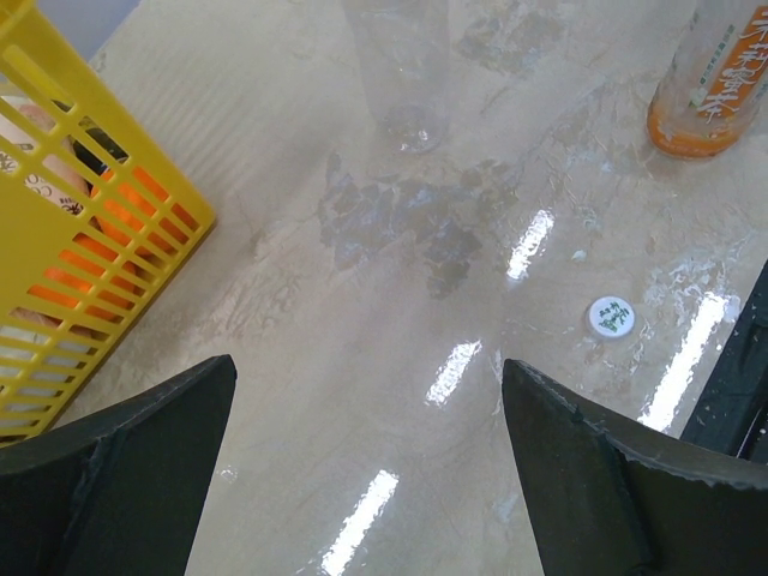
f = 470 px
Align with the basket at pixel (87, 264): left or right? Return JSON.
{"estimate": "left"}
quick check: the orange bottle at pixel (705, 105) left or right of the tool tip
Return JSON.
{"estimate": "right"}
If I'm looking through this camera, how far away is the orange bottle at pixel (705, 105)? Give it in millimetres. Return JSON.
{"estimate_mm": 291}
